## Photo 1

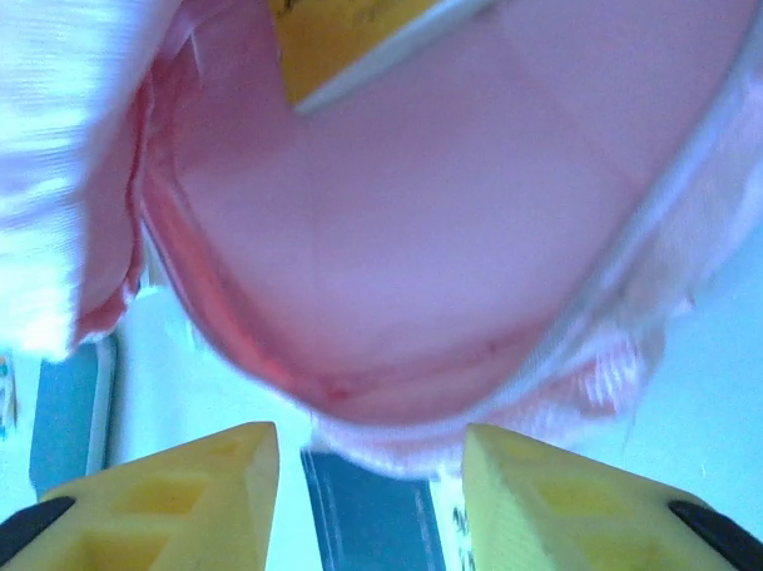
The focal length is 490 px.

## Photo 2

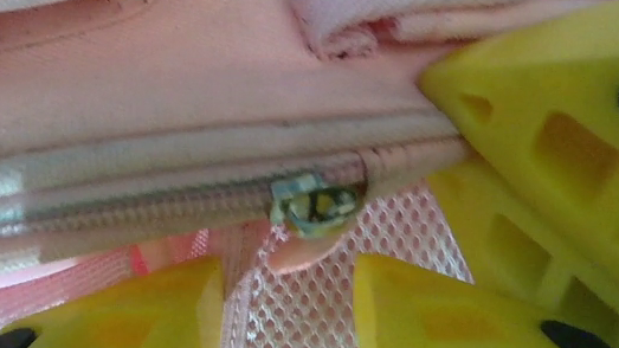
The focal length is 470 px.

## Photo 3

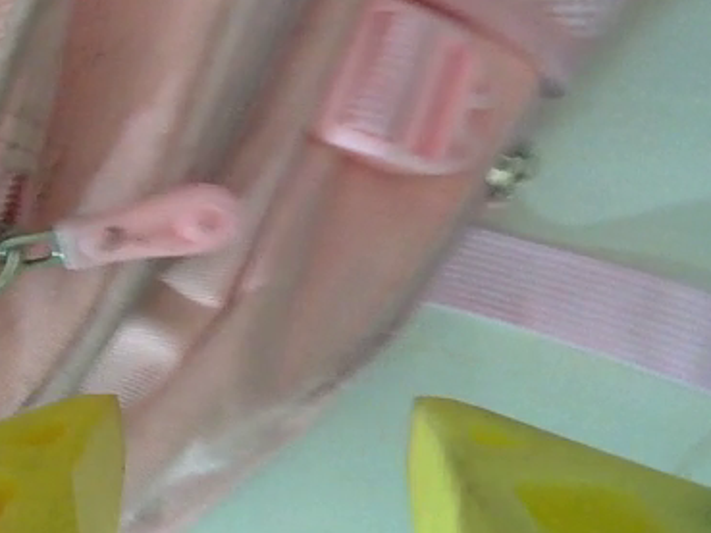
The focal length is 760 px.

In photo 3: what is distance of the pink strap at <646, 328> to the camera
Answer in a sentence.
The distance from the camera to the pink strap at <646, 328> comes out to 20.7 cm.
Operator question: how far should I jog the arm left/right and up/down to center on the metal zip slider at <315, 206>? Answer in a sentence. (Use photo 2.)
Getting the TCP in line with the metal zip slider at <315, 206> takes 0.4 cm right and 2.9 cm up.
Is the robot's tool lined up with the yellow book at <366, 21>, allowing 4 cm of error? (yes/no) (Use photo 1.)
No
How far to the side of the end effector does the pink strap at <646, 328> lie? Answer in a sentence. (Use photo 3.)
The arm's lateral step to align the jaws with the pink strap at <646, 328> is 10.5 cm right.
